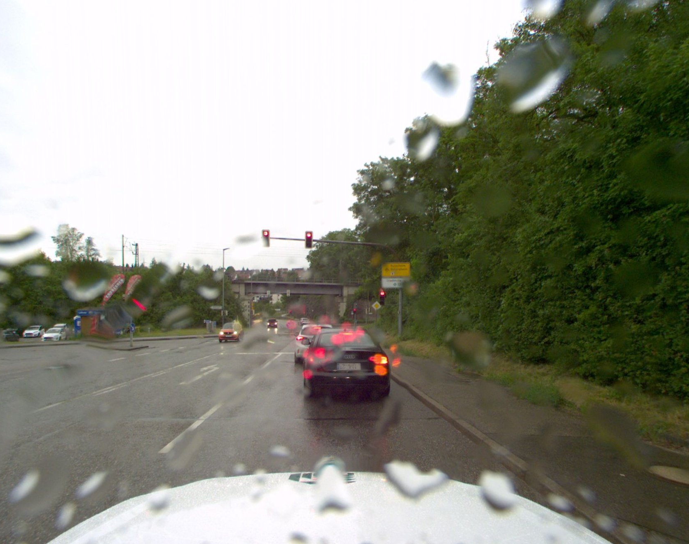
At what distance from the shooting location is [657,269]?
22.1ft

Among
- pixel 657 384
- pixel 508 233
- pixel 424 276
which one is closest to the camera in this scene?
pixel 657 384

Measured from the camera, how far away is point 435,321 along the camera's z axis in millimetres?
19454

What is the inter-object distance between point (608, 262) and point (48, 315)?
6496 centimetres

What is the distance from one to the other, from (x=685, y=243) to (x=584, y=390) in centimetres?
272

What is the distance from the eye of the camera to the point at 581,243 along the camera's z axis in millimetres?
8010

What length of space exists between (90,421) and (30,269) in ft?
207

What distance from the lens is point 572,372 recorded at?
8.33m

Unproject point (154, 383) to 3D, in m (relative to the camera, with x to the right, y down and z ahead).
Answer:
(-4.83, 2.78, 9.52)

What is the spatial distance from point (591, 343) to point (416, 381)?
137 inches

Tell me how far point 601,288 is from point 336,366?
198 inches

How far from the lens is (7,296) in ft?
175

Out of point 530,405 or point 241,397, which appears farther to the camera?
point 241,397

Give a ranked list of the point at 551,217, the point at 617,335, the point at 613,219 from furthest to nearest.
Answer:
the point at 551,217 → the point at 613,219 → the point at 617,335

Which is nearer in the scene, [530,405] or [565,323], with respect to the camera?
[530,405]

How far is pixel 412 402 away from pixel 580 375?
375 centimetres

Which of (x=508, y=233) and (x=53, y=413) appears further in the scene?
(x=508, y=233)

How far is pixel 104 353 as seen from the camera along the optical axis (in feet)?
66.6

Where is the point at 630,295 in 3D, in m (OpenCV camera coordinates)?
(4.75, 0.44, 7.07)

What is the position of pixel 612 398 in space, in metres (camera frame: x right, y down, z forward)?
(4.23, 2.02, 6.50)

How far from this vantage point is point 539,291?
30.9ft

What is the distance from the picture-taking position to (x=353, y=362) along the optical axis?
24.3ft

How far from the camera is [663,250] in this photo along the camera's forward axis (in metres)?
6.26
